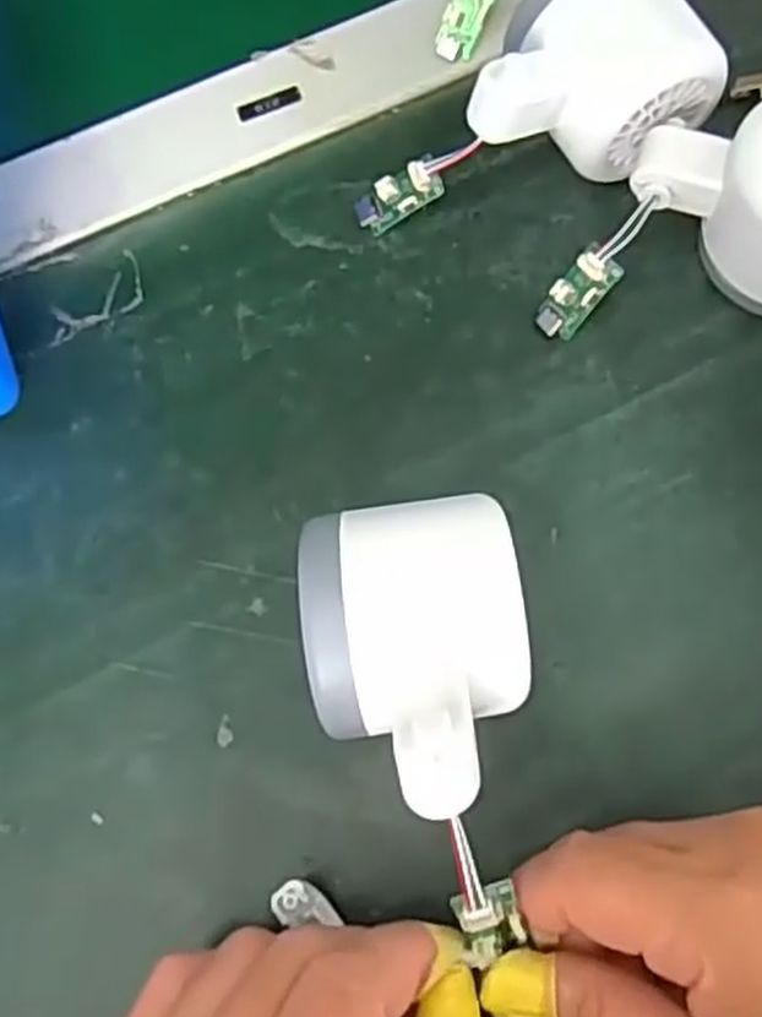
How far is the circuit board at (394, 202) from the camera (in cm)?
31.9
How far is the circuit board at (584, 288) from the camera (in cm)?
30.8
